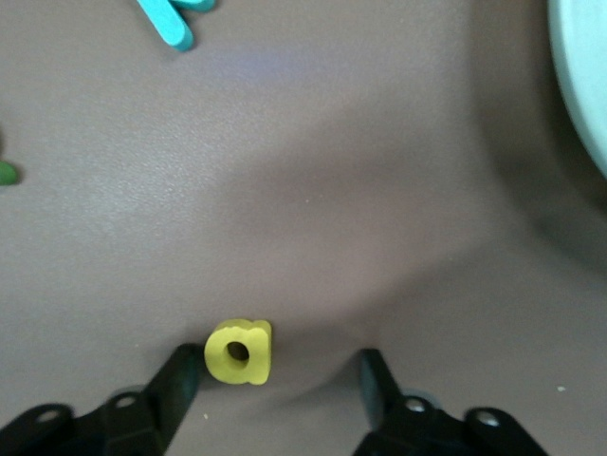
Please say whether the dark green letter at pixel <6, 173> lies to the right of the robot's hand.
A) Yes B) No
B

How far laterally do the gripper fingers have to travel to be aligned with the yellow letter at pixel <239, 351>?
0.6 inches to the left

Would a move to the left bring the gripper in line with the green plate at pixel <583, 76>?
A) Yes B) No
B

